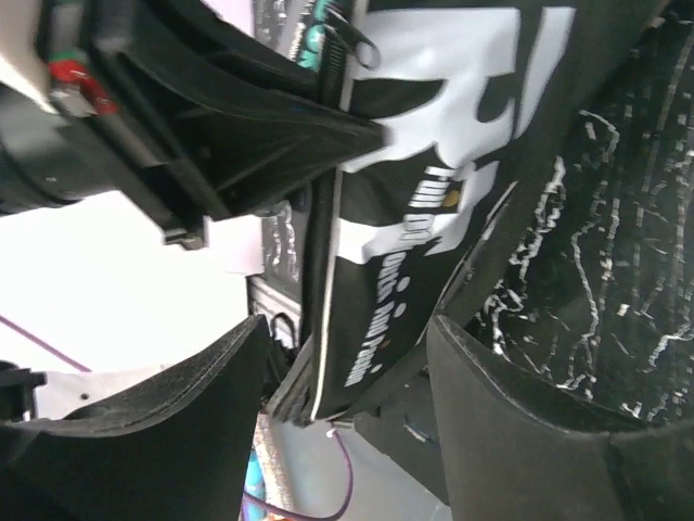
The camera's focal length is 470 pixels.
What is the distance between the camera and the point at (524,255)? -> ~0.350 meters
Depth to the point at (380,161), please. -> ~0.226 meters
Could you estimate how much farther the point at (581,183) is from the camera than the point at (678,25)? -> ~0.057 meters
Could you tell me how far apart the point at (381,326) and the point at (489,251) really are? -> ~0.089 meters
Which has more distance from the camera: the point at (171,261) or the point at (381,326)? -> The point at (171,261)
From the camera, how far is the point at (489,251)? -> ~0.317 meters
